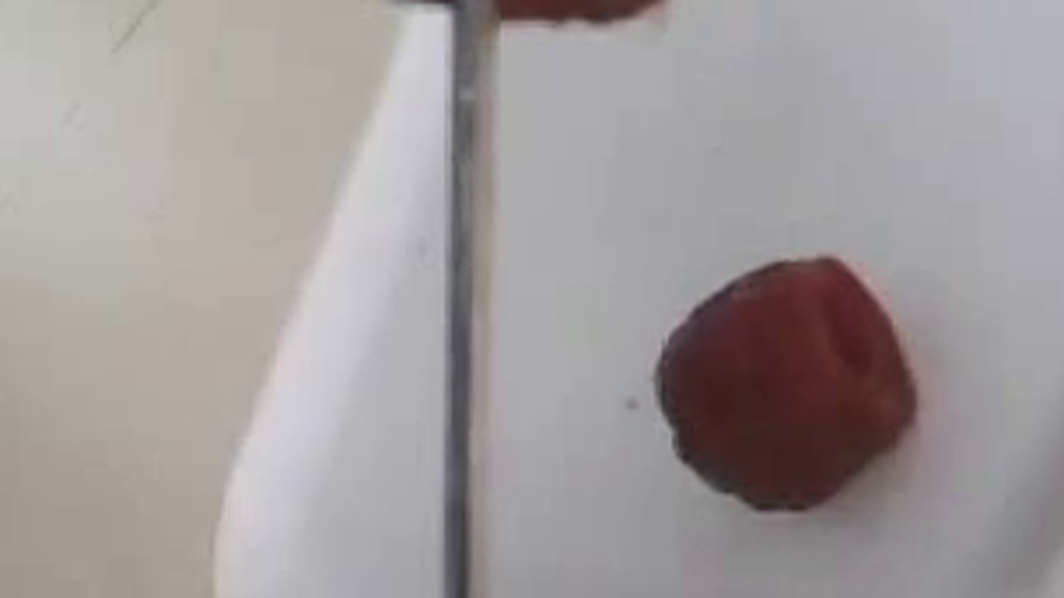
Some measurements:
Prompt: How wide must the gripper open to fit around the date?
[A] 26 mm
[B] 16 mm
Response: [A] 26 mm

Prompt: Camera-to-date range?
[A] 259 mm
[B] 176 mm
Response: [B] 176 mm

